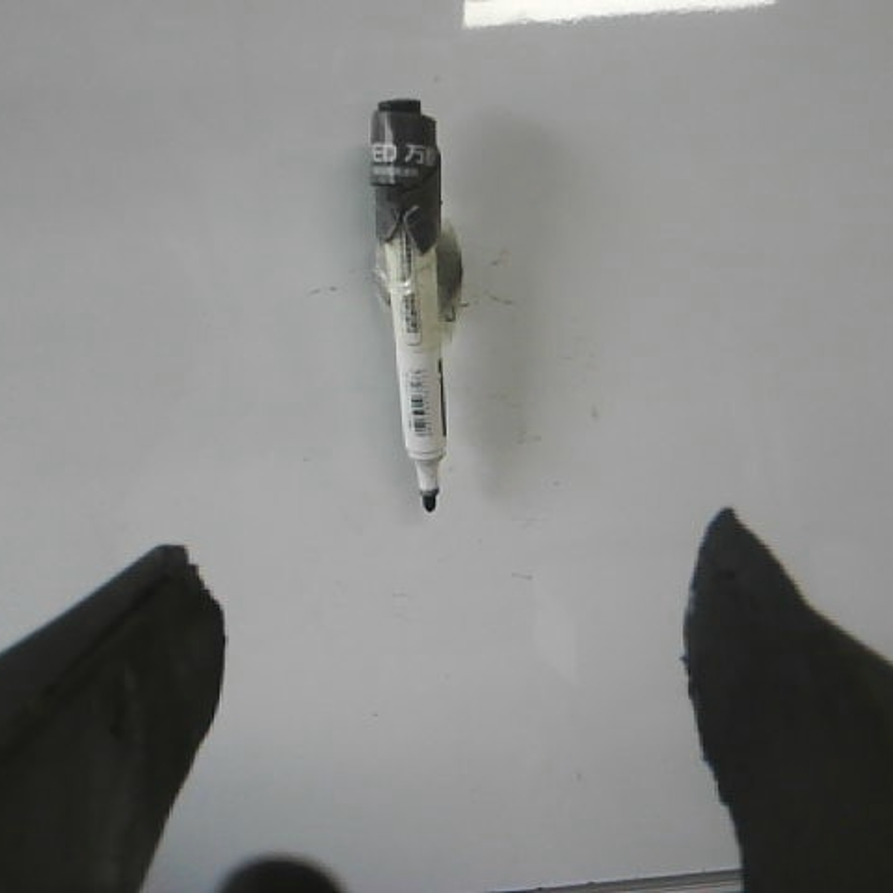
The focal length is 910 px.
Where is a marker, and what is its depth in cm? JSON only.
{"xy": [404, 157], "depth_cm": 26.2}
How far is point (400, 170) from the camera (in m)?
0.263
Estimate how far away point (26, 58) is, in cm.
27.7
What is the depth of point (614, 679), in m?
0.364
